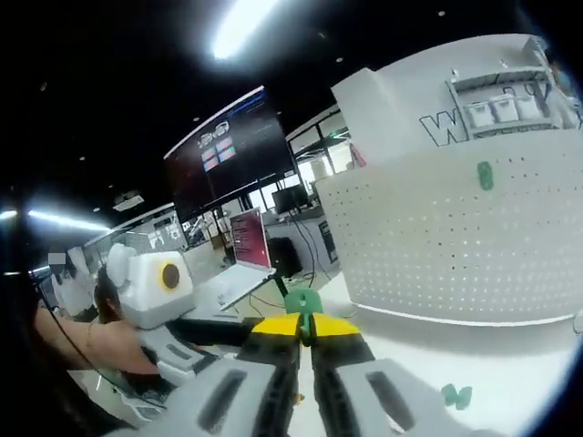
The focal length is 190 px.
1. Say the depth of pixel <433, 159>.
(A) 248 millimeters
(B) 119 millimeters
(A) 248 millimeters
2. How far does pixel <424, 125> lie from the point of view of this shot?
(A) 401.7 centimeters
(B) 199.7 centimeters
(B) 199.7 centimeters
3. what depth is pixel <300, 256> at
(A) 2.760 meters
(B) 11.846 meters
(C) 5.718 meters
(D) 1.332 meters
(A) 2.760 meters
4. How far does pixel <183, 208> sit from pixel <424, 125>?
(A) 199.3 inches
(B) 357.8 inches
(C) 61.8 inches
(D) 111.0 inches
(D) 111.0 inches
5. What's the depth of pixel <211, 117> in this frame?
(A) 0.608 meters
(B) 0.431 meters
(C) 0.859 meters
(A) 0.608 meters
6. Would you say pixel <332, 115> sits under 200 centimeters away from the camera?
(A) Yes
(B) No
(B) No
